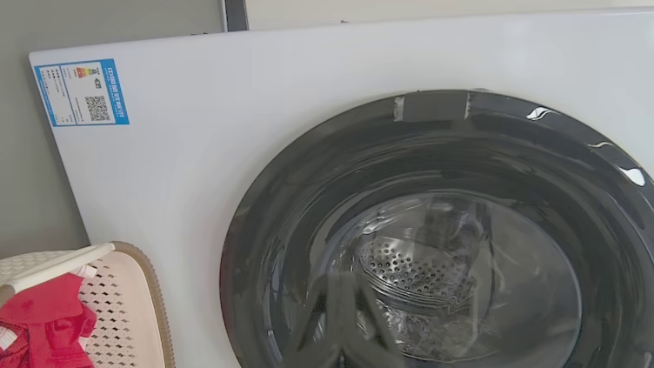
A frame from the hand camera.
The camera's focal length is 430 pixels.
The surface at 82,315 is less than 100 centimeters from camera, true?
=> yes
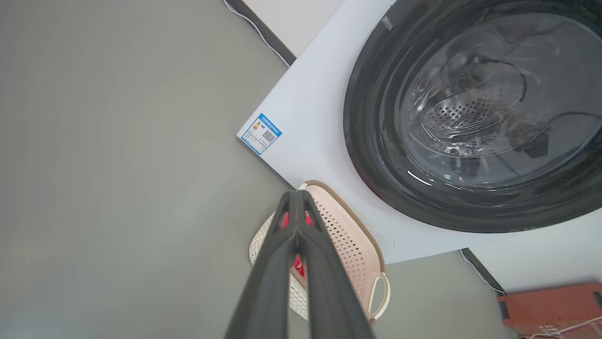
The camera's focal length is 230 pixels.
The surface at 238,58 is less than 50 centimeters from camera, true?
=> no
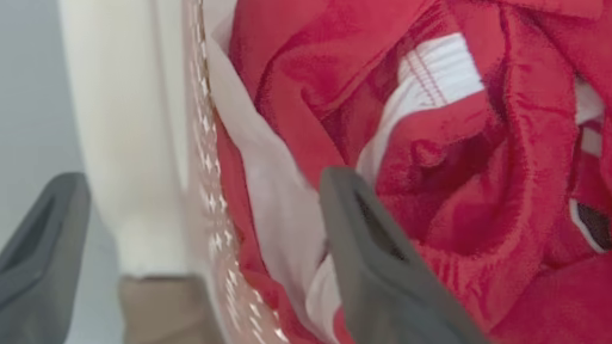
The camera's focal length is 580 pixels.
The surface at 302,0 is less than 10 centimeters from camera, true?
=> no
